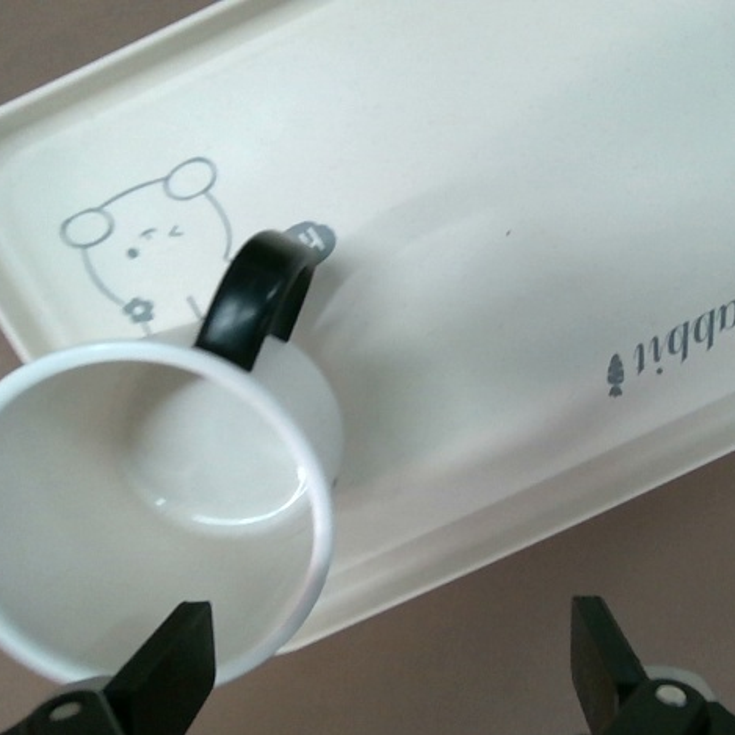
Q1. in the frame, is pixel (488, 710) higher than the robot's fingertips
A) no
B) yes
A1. A)

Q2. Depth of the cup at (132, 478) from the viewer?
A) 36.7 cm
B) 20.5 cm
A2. B)

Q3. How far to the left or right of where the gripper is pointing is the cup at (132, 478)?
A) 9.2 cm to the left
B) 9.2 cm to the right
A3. A)

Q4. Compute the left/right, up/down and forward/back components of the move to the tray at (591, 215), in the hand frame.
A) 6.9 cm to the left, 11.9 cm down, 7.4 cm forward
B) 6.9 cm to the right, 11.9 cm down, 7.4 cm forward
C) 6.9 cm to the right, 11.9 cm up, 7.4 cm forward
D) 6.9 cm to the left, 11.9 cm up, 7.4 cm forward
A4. C)

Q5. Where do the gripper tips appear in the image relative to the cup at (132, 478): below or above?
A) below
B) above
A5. A)

